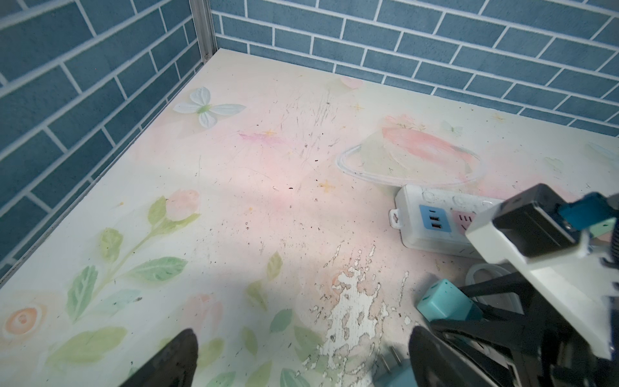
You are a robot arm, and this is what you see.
The surface at <456, 44> has a depth from the camera of 46.2 cm.
The depth at the surface at <376, 57> is 50.1 cm.
The image puts the surface at <306, 49> at a depth of 50.5 cm.
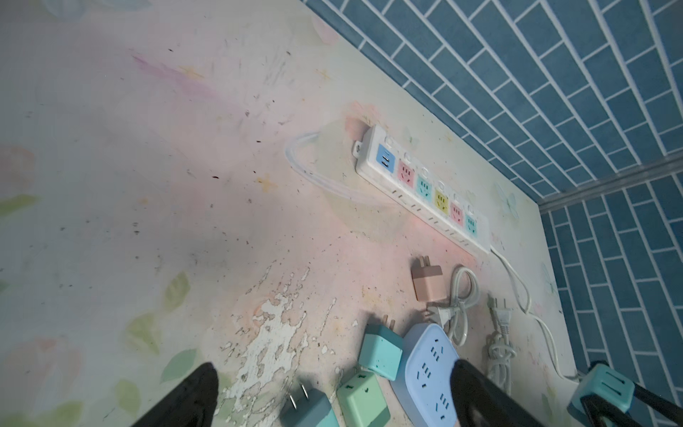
The surface at <117, 161> has a depth from the camera of 20.6 cm.
The depth at the surface at <326, 66> is 39.0 cm.
The image puts the surface at <351, 343> at a depth of 27.4 cm.
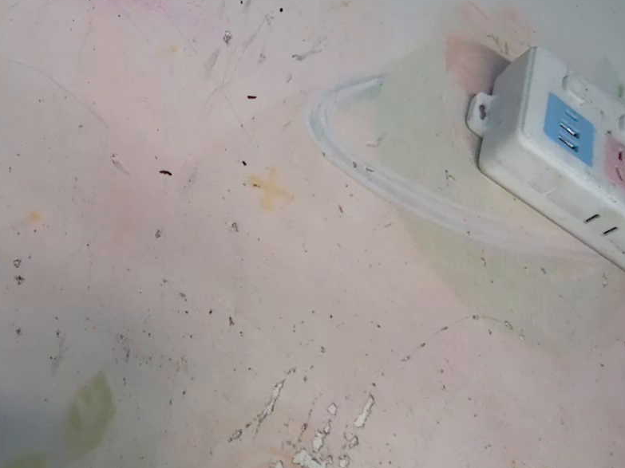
The surface at <120, 207> has a depth from the camera of 21.9 cm.
The depth at the surface at <489, 334> is 29.8 cm.
The image puts the surface at <326, 140> at a depth of 29.8 cm.
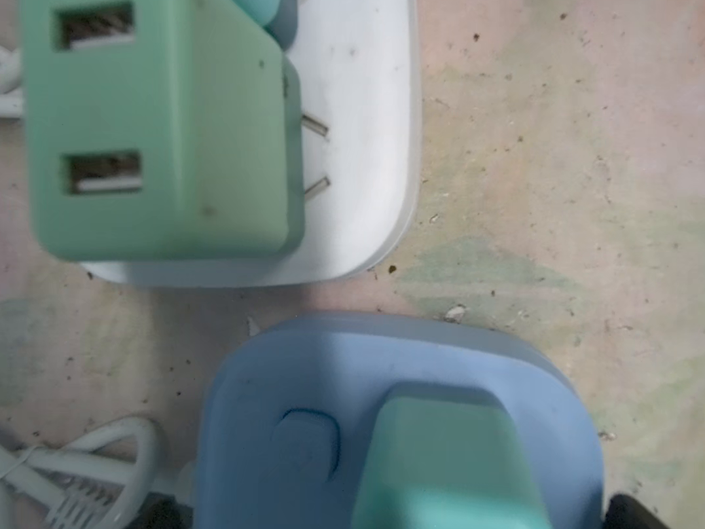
The surface at <407, 217> has a depth from the camera of 10.9 cm.
The depth at the surface at <69, 42> is 6.3 cm.
The image puts the surface at <21, 370> at a depth of 16.0 cm.
